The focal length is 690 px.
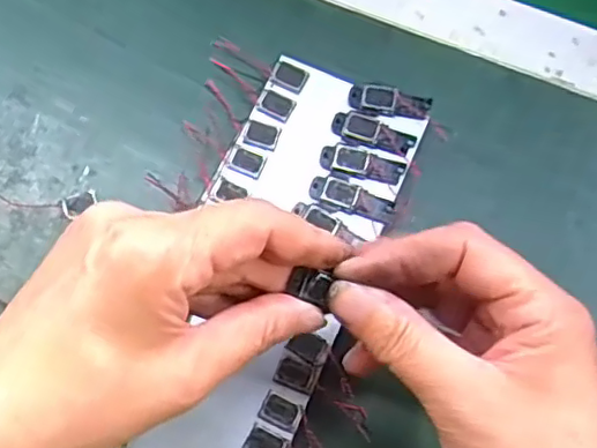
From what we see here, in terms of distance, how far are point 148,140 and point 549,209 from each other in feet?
0.69

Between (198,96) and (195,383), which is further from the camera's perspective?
(198,96)

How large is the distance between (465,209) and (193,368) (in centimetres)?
19.9

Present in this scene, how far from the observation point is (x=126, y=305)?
7.80 inches

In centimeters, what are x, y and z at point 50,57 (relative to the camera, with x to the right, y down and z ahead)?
(-12.9, -8.7, 35.2)

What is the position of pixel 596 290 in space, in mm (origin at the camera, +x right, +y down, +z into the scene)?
(148, 33, 352)

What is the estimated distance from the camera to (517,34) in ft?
1.24

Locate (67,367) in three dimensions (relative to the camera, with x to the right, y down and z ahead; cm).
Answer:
(-6.7, 4.2, 19.7)

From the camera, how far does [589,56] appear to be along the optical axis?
37.7cm

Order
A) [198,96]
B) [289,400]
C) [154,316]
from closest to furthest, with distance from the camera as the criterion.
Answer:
[154,316] → [289,400] → [198,96]

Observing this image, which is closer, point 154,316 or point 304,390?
point 154,316

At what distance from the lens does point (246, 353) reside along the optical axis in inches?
9.19

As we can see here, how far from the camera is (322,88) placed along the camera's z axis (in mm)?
343

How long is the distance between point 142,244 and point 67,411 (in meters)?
0.06

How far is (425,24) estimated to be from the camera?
376 millimetres

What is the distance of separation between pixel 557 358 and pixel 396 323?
0.05m

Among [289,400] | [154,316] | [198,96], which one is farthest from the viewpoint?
[198,96]

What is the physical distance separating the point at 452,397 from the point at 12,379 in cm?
13.8

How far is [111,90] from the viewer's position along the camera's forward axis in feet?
1.14

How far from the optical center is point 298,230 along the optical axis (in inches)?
9.08

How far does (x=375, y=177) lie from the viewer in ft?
1.09

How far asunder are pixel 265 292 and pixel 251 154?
0.334 feet
